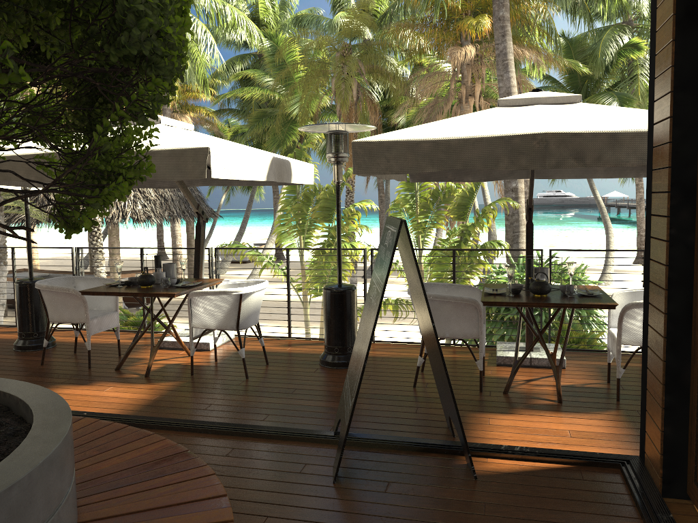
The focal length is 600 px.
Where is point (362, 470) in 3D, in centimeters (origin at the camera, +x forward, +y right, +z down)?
(335, 7, 122)

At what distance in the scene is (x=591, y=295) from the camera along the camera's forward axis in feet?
14.7

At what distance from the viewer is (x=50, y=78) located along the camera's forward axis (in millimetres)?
1481

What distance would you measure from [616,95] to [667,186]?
92.5 feet

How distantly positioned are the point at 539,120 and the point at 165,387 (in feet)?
11.4

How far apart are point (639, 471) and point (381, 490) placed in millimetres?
1386

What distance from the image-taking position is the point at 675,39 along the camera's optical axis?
281 centimetres

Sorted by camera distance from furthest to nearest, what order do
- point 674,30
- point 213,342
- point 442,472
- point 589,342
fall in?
point 589,342, point 213,342, point 442,472, point 674,30

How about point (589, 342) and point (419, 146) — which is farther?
point (589, 342)

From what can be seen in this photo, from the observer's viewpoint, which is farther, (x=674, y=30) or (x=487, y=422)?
(x=487, y=422)

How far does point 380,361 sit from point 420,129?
7.98ft

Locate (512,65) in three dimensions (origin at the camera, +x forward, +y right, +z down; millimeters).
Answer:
(11511, 3109, -3513)

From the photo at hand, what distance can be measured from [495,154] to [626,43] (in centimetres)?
2886

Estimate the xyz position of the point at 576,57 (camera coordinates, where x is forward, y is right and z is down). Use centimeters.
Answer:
(3007, 1131, -958)

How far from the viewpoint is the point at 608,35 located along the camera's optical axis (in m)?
29.0

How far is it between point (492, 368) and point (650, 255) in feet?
7.73

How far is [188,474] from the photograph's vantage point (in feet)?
7.14

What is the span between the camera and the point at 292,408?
14.3ft

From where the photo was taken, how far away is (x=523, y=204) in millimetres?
11673

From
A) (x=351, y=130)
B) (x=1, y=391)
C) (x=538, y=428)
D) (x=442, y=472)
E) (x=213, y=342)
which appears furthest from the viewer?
(x=213, y=342)

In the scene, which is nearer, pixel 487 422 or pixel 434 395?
pixel 487 422

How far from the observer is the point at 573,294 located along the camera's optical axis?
448 centimetres

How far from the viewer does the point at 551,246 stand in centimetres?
4684
